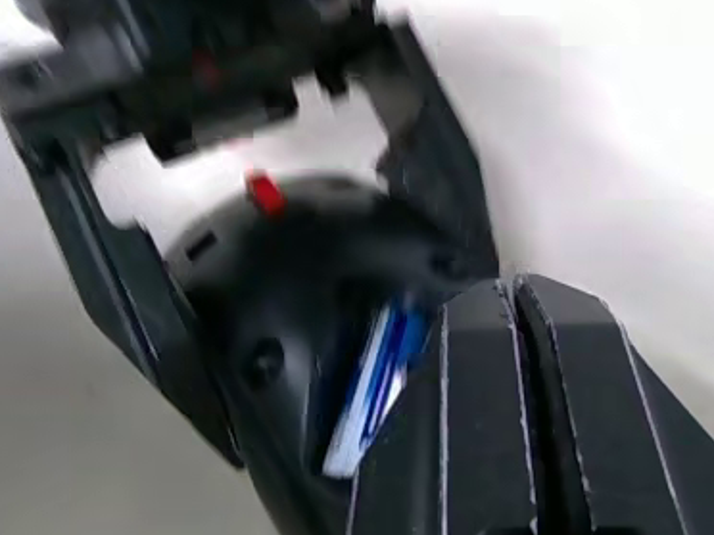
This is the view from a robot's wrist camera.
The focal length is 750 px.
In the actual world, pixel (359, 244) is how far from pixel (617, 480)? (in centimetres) Around 10 centimetres.
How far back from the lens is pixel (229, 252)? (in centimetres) Around 17 centimetres.
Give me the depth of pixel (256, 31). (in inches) Around 6 inches.
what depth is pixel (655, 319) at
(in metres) Around 0.16 metres.
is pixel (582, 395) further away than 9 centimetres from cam No.
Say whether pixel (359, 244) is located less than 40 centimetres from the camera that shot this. Yes.
